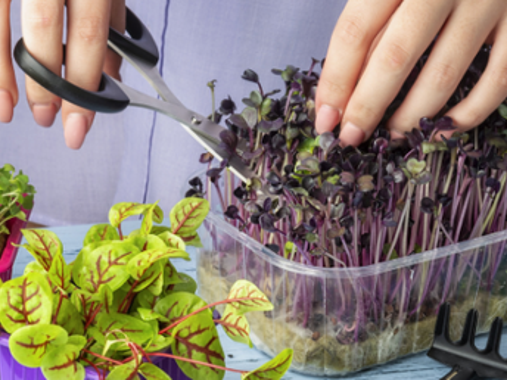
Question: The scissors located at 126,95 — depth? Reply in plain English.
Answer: 414 millimetres or so.

